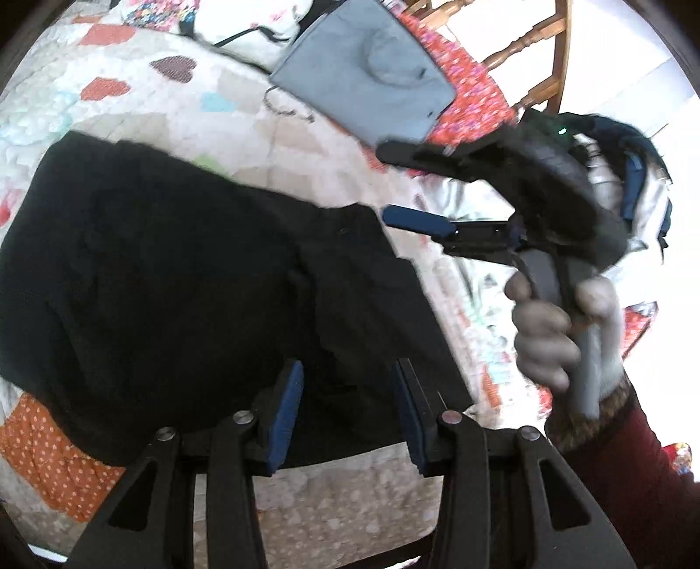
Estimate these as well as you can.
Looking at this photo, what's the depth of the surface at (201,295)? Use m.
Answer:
About 0.137m.
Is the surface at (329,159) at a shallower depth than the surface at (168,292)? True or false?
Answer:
False.
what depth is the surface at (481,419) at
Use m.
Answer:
About 0.346m.
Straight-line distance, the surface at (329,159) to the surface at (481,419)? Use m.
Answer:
About 0.446m.
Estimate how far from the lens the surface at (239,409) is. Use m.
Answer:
About 0.125m.
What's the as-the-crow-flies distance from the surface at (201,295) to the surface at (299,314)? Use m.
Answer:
About 0.068m.
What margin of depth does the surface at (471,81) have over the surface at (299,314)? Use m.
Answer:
About 0.284m.
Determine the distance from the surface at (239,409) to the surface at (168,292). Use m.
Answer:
About 0.073m.
